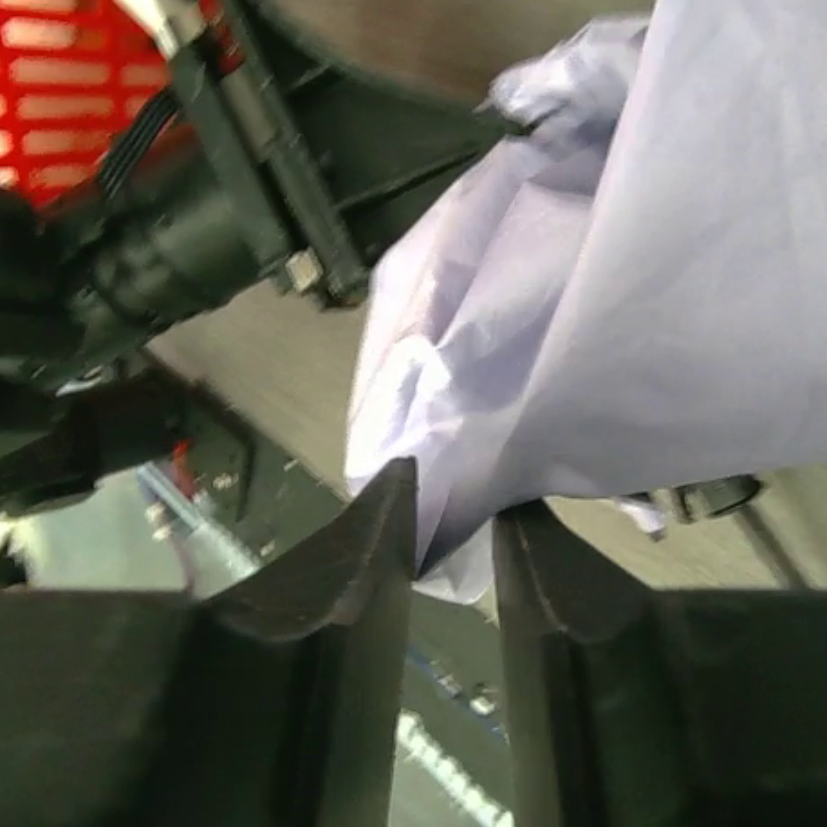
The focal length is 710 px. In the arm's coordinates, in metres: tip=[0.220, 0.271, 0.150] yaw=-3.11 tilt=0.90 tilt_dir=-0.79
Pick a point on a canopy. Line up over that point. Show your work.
Canopy: at (752, 268)
Spot straight below the gripper: (706, 369)
Offset right in the picture ≈ 0.048 m
Offset up in the picture ≈ 0.045 m
Picture right, in the arm's axes = (cos(yaw), sin(yaw)) = (cos(-3.11), sin(-3.11)) = (-1.000, -0.032)
Picture up, in the arm's axes = (-sin(yaw), cos(yaw)) = (0.032, -1.000)
Move = offset right × picture right + offset up × picture up = 0.048 × (-1.000, -0.032) + 0.045 × (0.032, -1.000) = (-0.047, -0.047) m
New position = tip + move = (0.220, 0.271) + (-0.047, -0.047) = (0.173, 0.224) m
Length of the move = √((-0.047)² + (-0.047)²) = 0.066 m
Lined up to begin with (within 0.02 m)? 0.066 ≥ 0.02, so no
